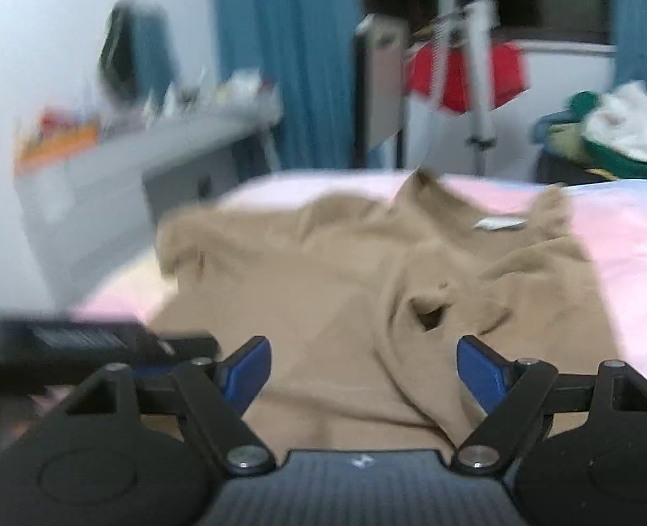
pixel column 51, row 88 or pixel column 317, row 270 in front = Pixel column 317, row 270.
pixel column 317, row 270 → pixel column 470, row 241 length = 6.1 inches.
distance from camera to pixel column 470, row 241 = 14.8 inches.
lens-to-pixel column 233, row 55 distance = 71.4 inches.
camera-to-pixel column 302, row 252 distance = 15.2 inches.
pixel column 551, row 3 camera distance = 45.9 inches.
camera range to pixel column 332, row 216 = 17.1 inches.
